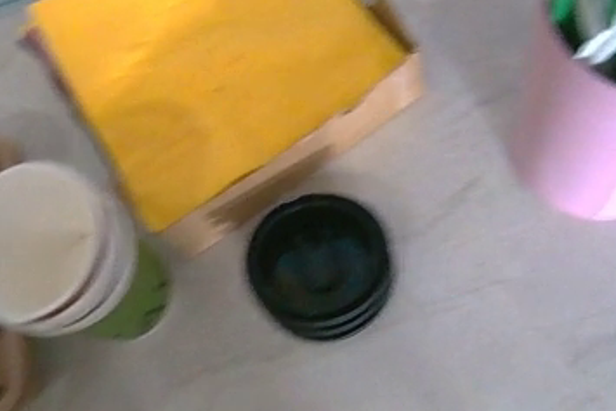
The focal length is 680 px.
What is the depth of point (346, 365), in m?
0.435
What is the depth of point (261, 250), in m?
0.429
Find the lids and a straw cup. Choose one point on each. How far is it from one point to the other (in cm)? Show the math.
Lids: pixel (320, 266), depth ≈ 42.9 cm
Straw cup: pixel (606, 136), depth ≈ 32.1 cm
Gap in the image plane ≈ 14.0 cm
Depth gap = 42.9 - 32.1 = 10.8 cm
Total distance = sqrt(gap in the image plane^2 + depth gap^2) = sqrt(14.0^2 + 10.8^2) = 17.7 cm
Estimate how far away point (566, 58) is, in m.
0.297
